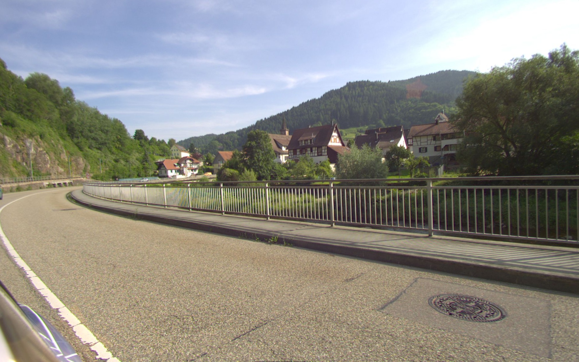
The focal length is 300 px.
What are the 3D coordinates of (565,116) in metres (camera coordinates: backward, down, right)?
(-30.27, -6.23, 28.23)

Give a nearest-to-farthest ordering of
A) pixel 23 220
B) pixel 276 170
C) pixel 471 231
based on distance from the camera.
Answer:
pixel 471 231
pixel 23 220
pixel 276 170

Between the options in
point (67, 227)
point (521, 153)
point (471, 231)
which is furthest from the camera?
point (521, 153)

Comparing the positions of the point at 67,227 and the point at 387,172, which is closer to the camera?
the point at 67,227

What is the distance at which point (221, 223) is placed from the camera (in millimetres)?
9143

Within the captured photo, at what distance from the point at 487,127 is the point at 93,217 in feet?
158

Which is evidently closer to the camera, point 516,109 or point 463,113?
point 516,109

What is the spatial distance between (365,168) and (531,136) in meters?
16.5

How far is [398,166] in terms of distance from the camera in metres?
66.4

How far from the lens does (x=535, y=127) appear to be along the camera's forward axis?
3514 centimetres

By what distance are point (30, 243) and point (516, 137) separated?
147 feet

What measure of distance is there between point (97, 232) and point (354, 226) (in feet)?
25.5

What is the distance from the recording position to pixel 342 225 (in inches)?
305

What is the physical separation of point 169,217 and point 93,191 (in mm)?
22140

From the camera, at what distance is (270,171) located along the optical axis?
7132cm

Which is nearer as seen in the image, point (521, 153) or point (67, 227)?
point (67, 227)

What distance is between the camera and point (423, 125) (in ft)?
249

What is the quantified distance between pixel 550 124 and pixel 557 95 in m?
4.21

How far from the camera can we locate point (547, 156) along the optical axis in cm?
3297

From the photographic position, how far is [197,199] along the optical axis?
12213mm

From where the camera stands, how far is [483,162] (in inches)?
1567

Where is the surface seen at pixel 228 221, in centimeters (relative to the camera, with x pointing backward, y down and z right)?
(-947, 126, -178)

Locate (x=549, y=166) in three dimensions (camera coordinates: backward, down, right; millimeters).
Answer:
(-31618, -1417, 27823)
